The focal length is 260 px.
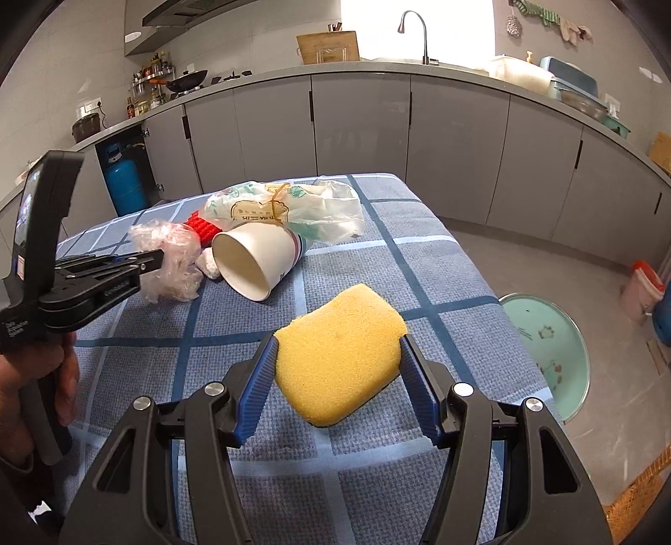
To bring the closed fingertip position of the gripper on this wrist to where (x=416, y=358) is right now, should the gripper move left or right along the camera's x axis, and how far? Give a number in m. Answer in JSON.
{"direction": "right", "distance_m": 0.030}

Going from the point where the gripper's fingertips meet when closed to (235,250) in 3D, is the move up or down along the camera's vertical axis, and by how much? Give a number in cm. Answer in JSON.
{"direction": "up", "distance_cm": 5.9}

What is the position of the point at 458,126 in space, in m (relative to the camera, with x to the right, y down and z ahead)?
(0.505, -0.614, 0.853)

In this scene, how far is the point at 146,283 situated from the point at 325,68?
3.582ft

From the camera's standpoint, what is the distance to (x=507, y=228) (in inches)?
41.92

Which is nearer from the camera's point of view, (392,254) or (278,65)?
(392,254)

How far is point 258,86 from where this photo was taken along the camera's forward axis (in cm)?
94.9

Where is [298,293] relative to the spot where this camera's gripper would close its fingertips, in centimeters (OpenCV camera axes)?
(-3.5, -2.0, 10.3)

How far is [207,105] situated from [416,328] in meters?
1.503

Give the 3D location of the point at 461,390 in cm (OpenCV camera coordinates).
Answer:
(4.1, 3.7, 7.2)

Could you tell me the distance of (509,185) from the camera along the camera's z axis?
0.929m

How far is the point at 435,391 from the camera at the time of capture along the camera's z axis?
73mm

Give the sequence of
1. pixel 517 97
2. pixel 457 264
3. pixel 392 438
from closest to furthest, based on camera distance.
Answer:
pixel 392 438 < pixel 457 264 < pixel 517 97

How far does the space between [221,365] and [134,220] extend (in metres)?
0.415

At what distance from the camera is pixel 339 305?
0.132 meters

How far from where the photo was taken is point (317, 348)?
0.115 m

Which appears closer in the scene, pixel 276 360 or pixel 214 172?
pixel 276 360

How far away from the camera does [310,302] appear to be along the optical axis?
22.4 centimetres

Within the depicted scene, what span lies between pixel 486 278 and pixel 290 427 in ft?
3.351

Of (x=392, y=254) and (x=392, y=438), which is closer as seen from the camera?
(x=392, y=438)

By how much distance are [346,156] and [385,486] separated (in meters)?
1.194

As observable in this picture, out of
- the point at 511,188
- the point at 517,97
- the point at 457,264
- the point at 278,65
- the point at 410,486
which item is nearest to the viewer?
the point at 410,486

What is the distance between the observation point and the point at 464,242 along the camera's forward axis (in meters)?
1.113

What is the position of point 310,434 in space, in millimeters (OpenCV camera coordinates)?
(-16, 97, 136)

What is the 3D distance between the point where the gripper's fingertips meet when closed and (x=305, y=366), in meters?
0.025

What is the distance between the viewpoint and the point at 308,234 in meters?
0.218

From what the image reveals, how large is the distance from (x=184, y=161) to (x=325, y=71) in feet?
3.432
